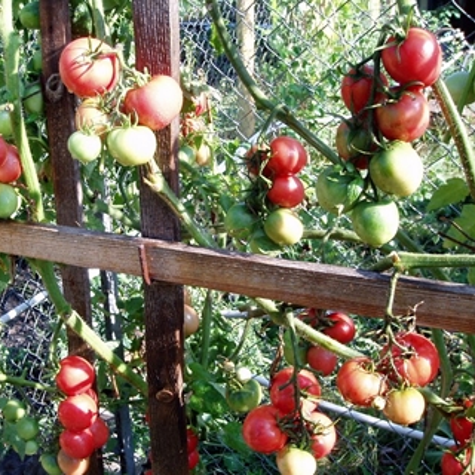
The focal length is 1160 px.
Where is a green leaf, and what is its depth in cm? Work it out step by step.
Position in the image: (449, 193)
Endpoints: (428, 207), (466, 184)
Span in the image = √((466 − 428)² + (207 − 184)²) = 44 px
Real span ≈ 5.4 cm
Distance from the camera = focal length × real span ÷ span in the image = 1160 × 5.4 ÷ 44 = 142.4 cm
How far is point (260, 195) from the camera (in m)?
1.38
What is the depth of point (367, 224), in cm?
124.3
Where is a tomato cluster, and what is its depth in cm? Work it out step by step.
Position in the image: (122, 89)
Endpoints: (69, 43), (153, 156)
Span in the image = √((153 − 69)² + (156 − 43)²) = 141 px
Real span ≈ 16.3 cm
Distance from the camera = focal length × real span ÷ span in the image = 1160 × 16.3 ÷ 141 = 134.1 cm
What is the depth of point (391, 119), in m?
1.20
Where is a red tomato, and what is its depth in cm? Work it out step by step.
Position in the image: (413, 57)
Endpoints: (382, 55), (441, 58)
Span in the image = √((441 − 382)² + (58 − 55)²) = 59 px
Real span ≈ 6.0 cm
Distance from the camera = focal length × real span ÷ span in the image = 1160 × 6.0 ÷ 59 = 118.0 cm
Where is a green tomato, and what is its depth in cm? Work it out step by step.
Position in the image: (397, 169)
Endpoints: (386, 146), (408, 195)
Span in the image = √((408 − 386)² + (195 − 146)²) = 54 px
Real span ≈ 5.6 cm
Distance from the camera = focal length × real span ÷ span in the image = 1160 × 5.6 ÷ 54 = 120.3 cm
